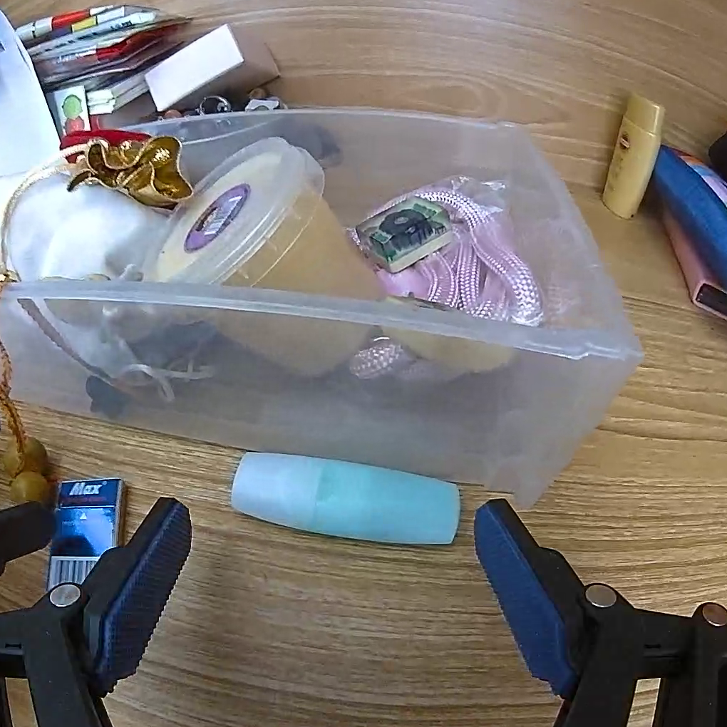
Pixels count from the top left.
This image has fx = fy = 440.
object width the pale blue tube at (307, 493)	2.3 centimetres
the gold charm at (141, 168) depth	13.1 centimetres
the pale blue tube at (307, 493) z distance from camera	13.1 centimetres
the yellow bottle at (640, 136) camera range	21.7 centimetres
